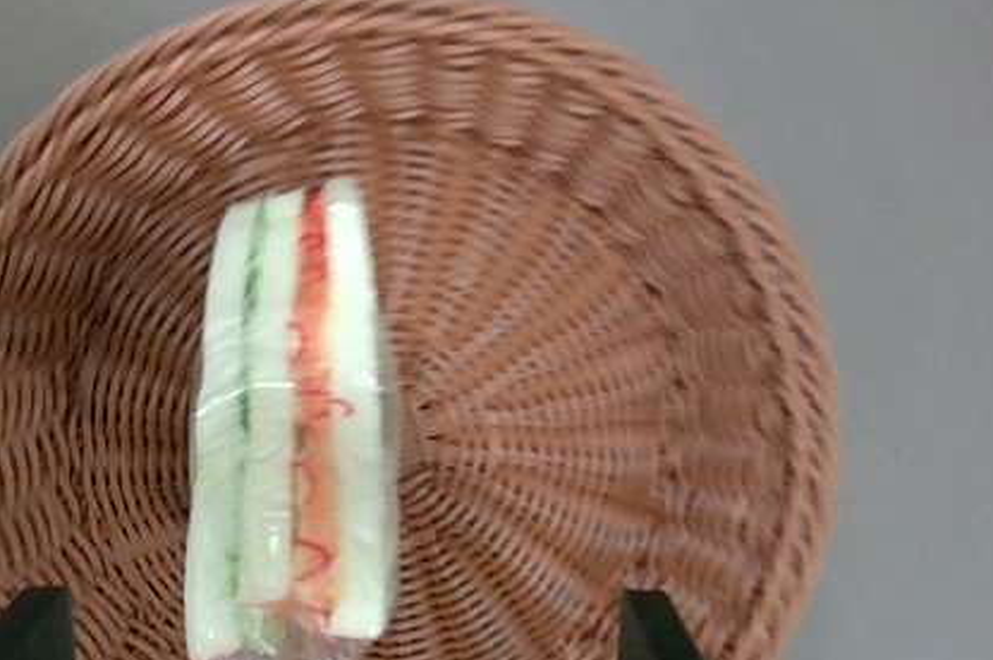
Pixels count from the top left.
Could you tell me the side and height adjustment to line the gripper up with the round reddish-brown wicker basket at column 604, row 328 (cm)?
7.7 cm right, 1.6 cm up
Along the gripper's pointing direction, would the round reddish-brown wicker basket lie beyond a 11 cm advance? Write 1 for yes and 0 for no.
1
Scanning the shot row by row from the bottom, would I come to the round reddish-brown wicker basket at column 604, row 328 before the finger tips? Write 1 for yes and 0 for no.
0
